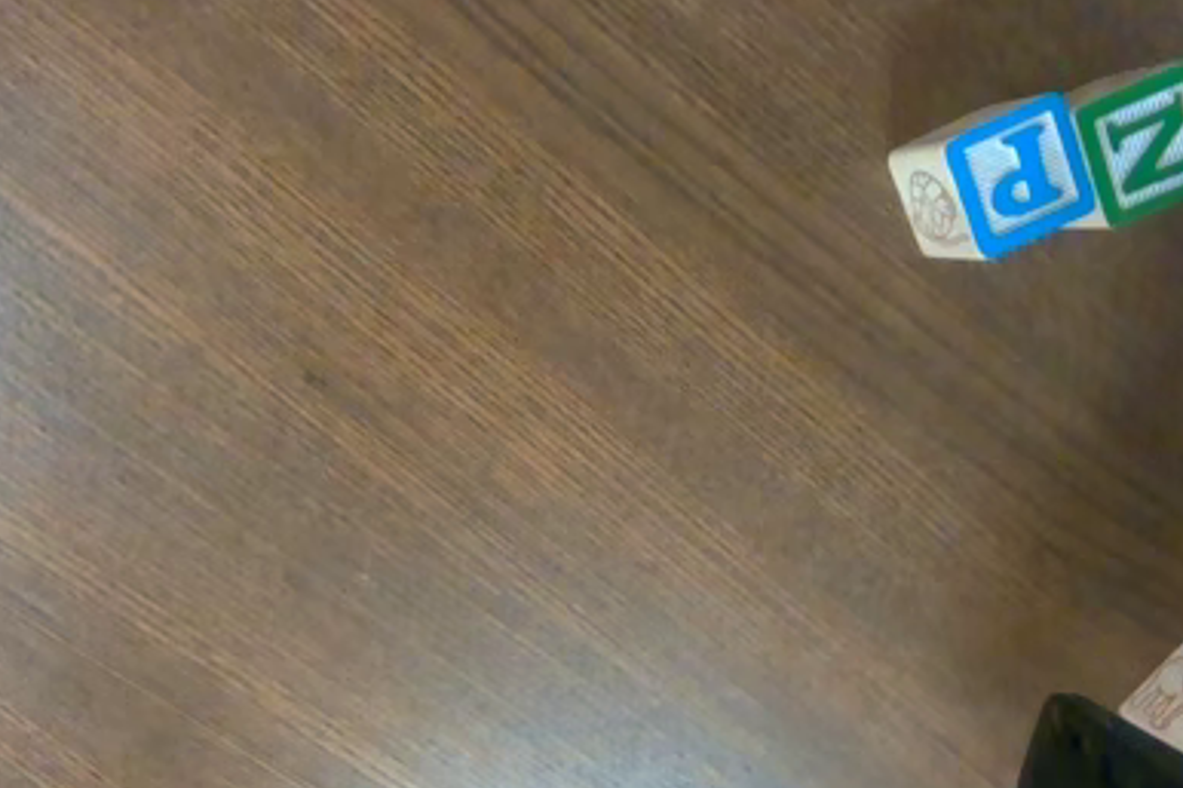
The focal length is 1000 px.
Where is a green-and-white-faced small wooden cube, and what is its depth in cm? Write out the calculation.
Location: (1147, 127)
Opposite edges: (1119, 75), (1154, 212)
Apparent size = √((1154 − 1119)² + (212 − 75)²) = 141 px
True size ≈ 3.3 cm
Depth = focal length × true size / apparent size = 1000 × 3.3 / 141 = 23.4 cm
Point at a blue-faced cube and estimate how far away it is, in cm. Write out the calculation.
Location: (991, 179)
Opposite edges: (972, 115), (1015, 246)
Apparent size = √((1015 − 972)² + (246 − 115)²) = 138 px
True size ≈ 3.2 cm
Depth = focal length × true size / apparent size = 1000 × 3.2 / 138 = 23.2 cm
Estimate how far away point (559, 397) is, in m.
0.27
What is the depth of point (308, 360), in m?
0.26
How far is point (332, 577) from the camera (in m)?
0.28
